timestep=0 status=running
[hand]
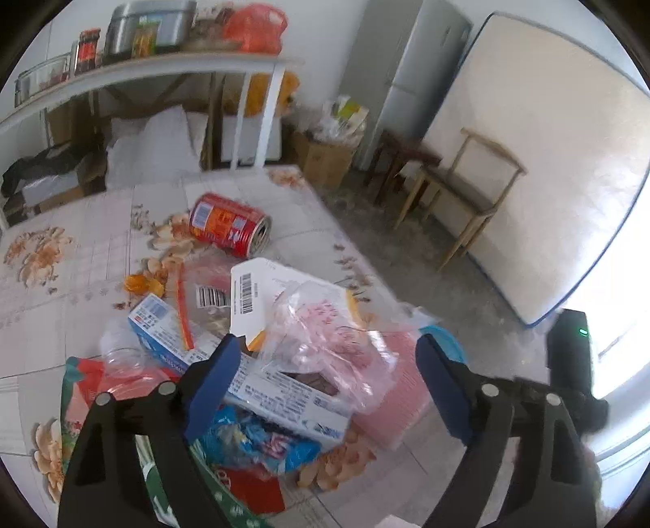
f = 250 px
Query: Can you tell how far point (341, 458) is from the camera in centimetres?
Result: 17.6
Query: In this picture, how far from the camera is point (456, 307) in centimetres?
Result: 107.0
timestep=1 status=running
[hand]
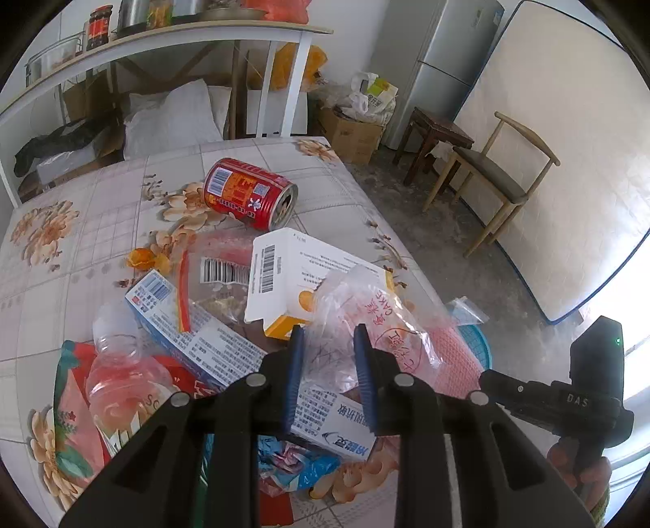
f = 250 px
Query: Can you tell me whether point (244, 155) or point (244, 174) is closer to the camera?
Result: point (244, 174)
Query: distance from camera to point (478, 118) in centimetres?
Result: 116.1
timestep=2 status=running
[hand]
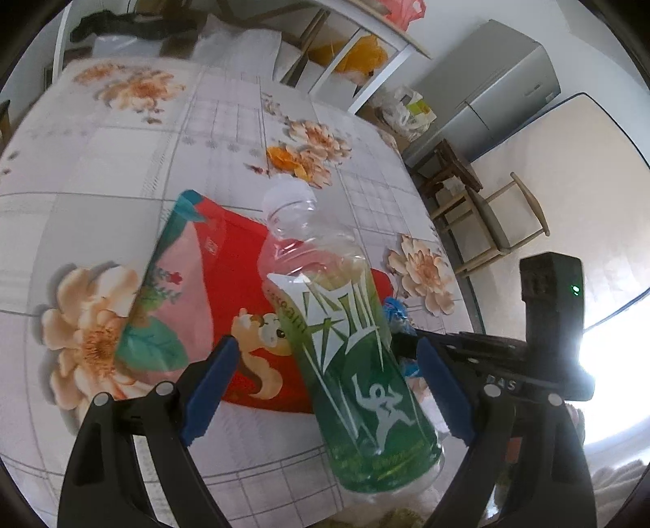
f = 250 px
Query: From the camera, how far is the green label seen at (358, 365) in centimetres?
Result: 11.8
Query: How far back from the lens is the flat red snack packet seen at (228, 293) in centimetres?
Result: 15.4
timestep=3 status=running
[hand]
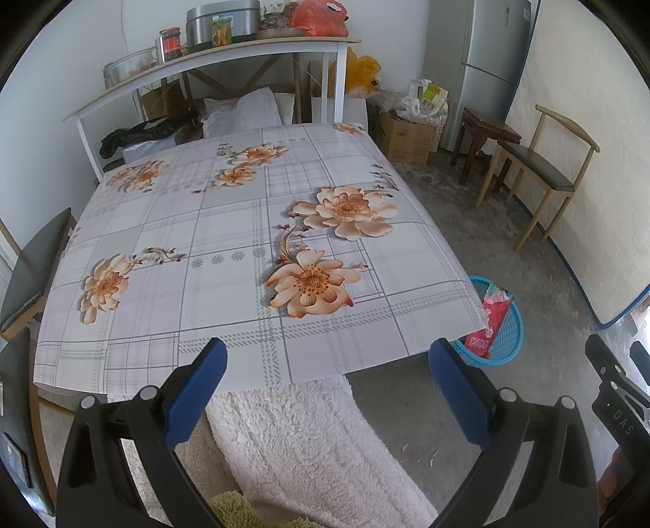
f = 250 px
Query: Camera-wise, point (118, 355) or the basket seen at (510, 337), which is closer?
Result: point (118, 355)
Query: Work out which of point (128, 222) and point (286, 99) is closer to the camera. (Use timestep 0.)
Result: point (128, 222)
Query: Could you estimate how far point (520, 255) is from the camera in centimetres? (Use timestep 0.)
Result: 109.3
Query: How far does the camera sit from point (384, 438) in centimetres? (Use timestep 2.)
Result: 10.3
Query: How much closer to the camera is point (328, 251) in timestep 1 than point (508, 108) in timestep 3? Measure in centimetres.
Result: 91.7
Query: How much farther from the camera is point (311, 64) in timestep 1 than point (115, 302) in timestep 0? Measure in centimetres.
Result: 94.6
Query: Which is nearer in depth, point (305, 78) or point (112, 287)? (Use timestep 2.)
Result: point (112, 287)
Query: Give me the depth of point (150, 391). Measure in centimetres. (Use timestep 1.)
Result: 11.3
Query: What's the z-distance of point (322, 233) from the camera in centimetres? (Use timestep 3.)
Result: 28.3
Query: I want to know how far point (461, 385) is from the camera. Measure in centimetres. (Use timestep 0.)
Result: 6.8
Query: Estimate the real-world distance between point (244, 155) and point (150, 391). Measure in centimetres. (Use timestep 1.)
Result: 36.0
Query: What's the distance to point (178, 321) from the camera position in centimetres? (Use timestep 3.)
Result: 20.5
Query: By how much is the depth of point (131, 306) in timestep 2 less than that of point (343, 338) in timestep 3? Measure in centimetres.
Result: 8.9
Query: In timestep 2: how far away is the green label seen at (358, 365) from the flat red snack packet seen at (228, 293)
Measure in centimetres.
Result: 9.3
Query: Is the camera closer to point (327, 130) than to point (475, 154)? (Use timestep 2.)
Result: Yes.
